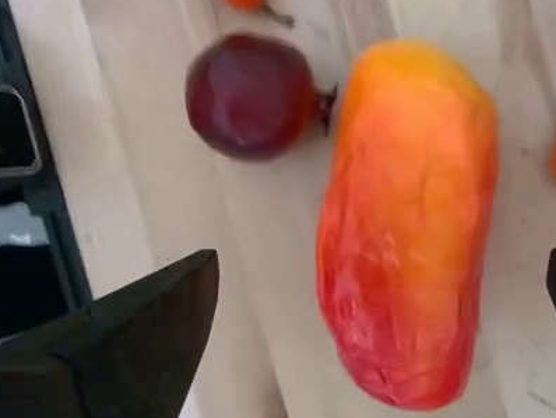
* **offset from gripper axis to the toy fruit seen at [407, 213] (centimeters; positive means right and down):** +0.9, -0.5
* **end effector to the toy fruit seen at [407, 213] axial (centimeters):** 2.0
